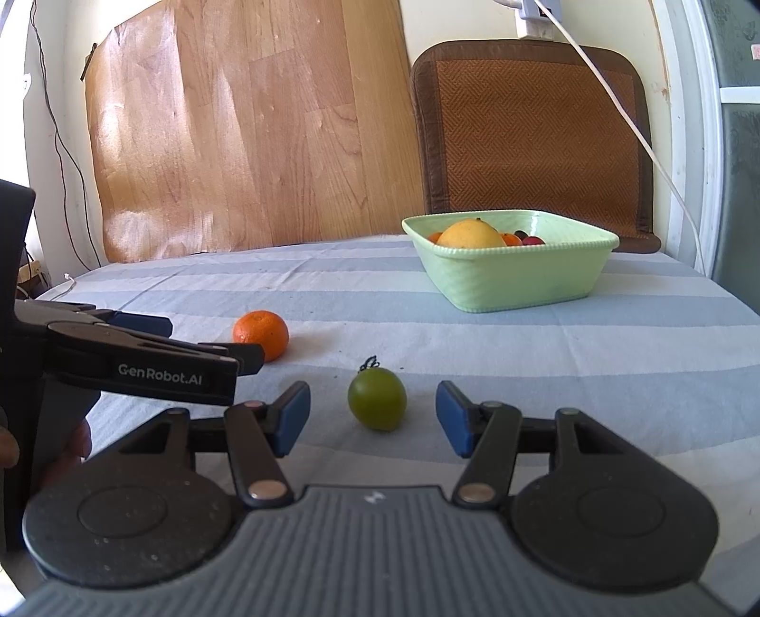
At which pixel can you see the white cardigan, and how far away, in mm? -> no white cardigan in this image
What's the grasp width for the green tomato in mm? No need to be exact. -> approx. 28 mm
